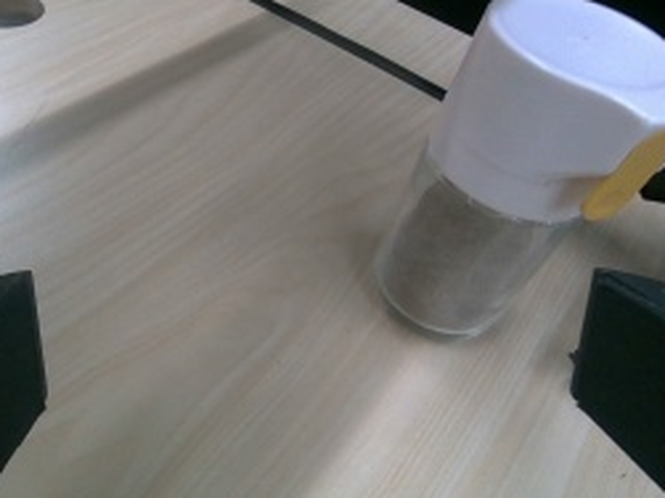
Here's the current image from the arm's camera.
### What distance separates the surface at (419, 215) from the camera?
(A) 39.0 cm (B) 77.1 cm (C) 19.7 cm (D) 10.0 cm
C

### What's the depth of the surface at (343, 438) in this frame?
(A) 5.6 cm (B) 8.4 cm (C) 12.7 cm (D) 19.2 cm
D

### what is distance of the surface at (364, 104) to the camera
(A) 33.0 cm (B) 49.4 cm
A

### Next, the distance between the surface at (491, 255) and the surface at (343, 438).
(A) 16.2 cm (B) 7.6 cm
B

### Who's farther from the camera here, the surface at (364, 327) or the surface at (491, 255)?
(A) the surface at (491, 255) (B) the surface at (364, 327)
B

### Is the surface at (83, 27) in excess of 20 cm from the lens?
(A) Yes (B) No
A

